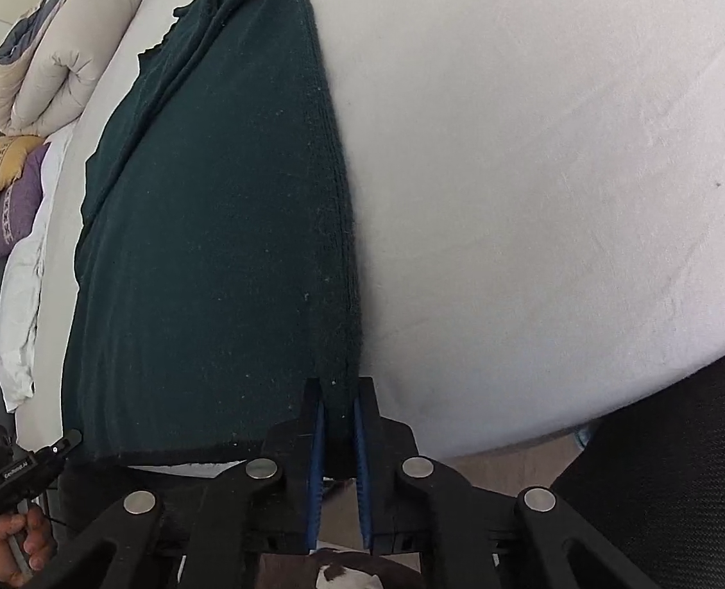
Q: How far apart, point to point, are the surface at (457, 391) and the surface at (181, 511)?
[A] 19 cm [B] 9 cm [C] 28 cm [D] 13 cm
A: B
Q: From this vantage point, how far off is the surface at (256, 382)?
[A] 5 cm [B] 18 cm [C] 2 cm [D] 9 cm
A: B
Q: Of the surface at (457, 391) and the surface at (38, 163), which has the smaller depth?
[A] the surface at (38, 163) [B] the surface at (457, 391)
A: B
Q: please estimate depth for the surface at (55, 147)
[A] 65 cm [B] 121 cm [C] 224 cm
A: B
